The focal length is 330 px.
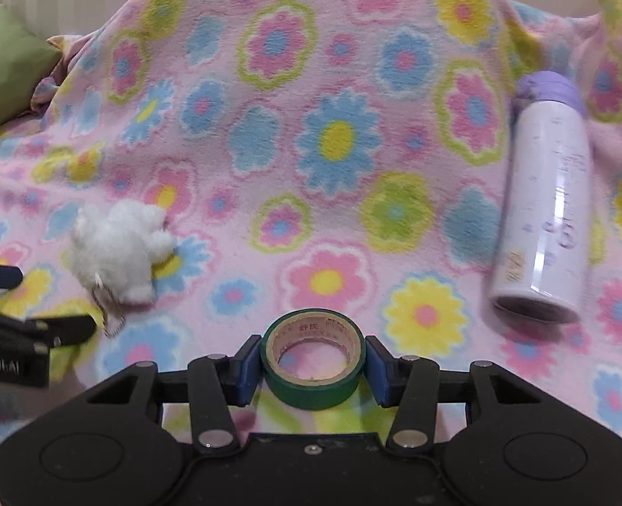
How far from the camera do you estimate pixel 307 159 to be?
0.239 meters

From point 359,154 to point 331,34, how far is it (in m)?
0.101

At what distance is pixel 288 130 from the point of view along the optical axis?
241 mm

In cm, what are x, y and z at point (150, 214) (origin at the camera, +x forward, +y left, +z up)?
(22.9, 12.0, 3.0)

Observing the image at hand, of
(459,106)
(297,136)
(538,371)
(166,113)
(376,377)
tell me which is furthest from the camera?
(166,113)

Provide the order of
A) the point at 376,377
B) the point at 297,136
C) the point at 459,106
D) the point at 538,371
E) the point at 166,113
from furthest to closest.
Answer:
1. the point at 166,113
2. the point at 297,136
3. the point at 459,106
4. the point at 538,371
5. the point at 376,377

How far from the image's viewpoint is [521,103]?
0.200 m

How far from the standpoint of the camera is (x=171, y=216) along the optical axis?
0.857ft

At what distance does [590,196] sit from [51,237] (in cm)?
42.3

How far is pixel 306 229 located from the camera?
0.798ft

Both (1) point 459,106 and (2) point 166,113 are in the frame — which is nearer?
(1) point 459,106

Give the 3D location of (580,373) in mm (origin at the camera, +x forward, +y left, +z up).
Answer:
(139, -161, -70)

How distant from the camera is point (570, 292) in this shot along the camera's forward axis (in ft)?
0.465

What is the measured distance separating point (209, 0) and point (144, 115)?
0.415 feet

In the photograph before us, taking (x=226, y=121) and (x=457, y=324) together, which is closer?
(x=457, y=324)

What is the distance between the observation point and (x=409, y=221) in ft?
0.728

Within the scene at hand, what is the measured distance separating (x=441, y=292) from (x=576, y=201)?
0.110 meters

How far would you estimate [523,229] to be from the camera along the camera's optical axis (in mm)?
169

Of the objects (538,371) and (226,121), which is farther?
(226,121)

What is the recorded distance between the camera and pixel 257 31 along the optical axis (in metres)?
0.231

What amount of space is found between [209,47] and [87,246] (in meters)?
0.204

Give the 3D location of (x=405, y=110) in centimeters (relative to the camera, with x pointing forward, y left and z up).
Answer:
(21.0, -6.5, 9.9)
